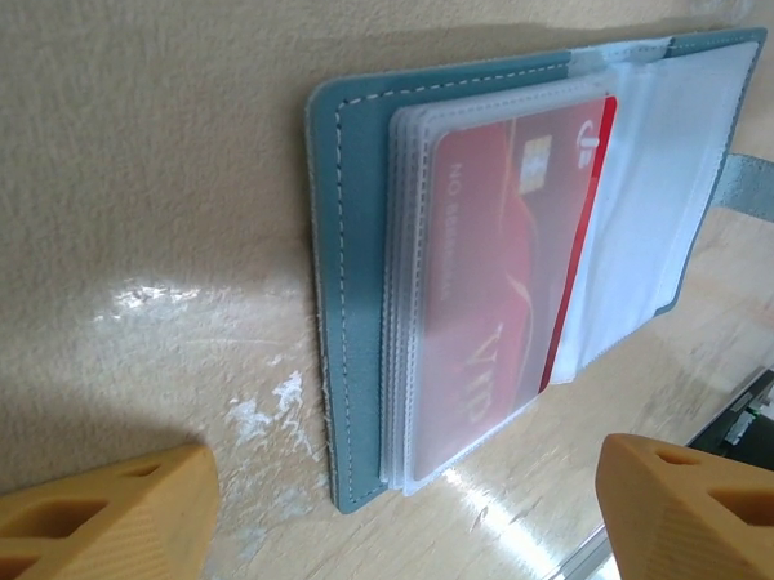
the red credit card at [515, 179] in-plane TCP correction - 1 inch to the right; 2 inches up
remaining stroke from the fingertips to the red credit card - 1 inch
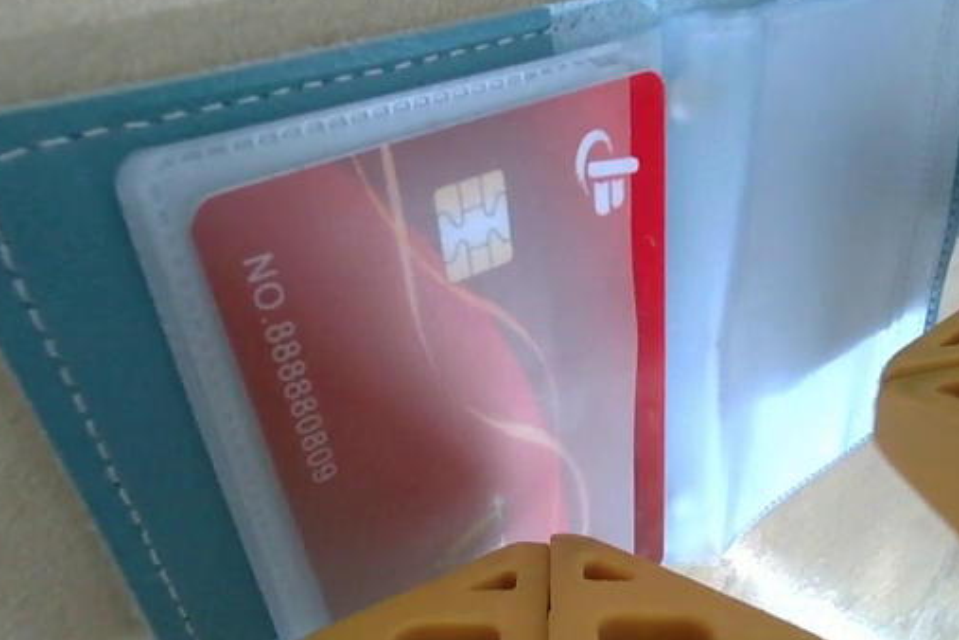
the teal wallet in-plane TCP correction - 2 inches to the left; 2 inches up
